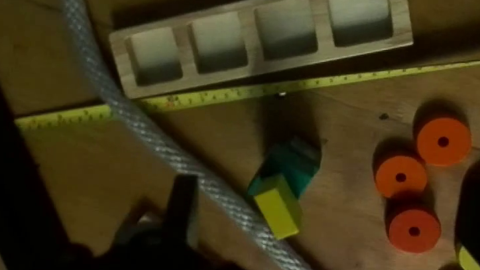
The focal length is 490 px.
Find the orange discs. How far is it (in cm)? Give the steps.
Position in the image: (427, 154)
Edges: (415, 140), (471, 140)
Apparent span = 471 - 415 = 56 px
Real span: about 3.7 cm
Depth = focal length * real span / apparent span = 490 * 3.7 / 56 = 32.4 cm
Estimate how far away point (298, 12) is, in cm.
34.0
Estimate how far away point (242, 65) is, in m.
0.357
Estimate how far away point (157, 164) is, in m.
0.403
